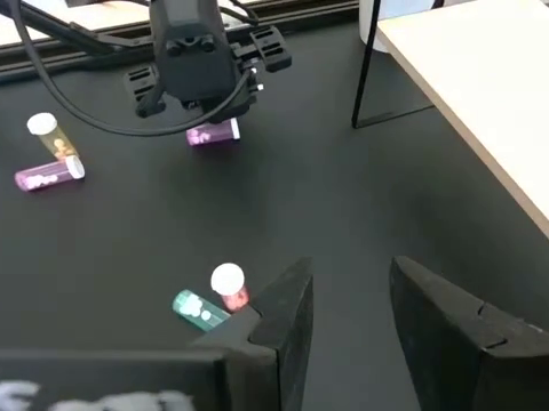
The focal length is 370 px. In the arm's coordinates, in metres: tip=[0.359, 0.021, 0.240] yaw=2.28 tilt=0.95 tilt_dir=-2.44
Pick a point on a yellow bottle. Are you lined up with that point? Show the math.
Yellow bottle: at (42, 125)
Where the gripper would land if lowered straight down: (326, 390)
Gap right in the picture ≈ -0.307 m
Gap up in the picture ≈ 0.252 m
Picture right, in the arm's axes = (cos(yaw), sin(yaw)) = (cos(2.28), sin(2.28)) = (-0.651, 0.759)
Picture up, in the arm's axes = (-sin(yaw), cos(yaw)) = (-0.759, -0.651)
Move = gap right × picture right + gap up × picture up = -0.307 × (-0.651, 0.759) + 0.252 × (-0.759, -0.651) = (0.009, -0.397) m
Goal = tip + move = (0.359, 0.021) + (0.009, -0.397) = (0.368, -0.376) m
Length of the move = √(0.009² + (-0.397)²) = 0.397 m
Lined up (within 0.02 m)? 0.397 ≥ 0.02, so no
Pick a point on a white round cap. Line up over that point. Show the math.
White round cap: at (228, 275)
Where the gripper would land if lowered straight down: (326, 390)
Gap right in the picture ≈ -0.083 m
Gap up in the picture ≈ 0.080 m
Picture right, in the arm's axes = (cos(yaw), sin(yaw)) = (cos(2.28), sin(2.28)) = (-0.651, 0.759)
Picture up, in the arm's axes = (-sin(yaw), cos(yaw)) = (-0.759, -0.651)
Move = gap right × picture right + gap up × picture up = -0.083 × (-0.651, 0.759) + 0.080 × (-0.759, -0.651) = (-0.007, -0.115) m
Goal = tip + move = (0.359, 0.021) + (-0.007, -0.115) = (0.352, -0.094) m
Length of the move = √((-0.007)² + (-0.115)²) = 0.115 m
Lined up to begin with (within 0.02 m)? 0.115 ≥ 0.02, so no
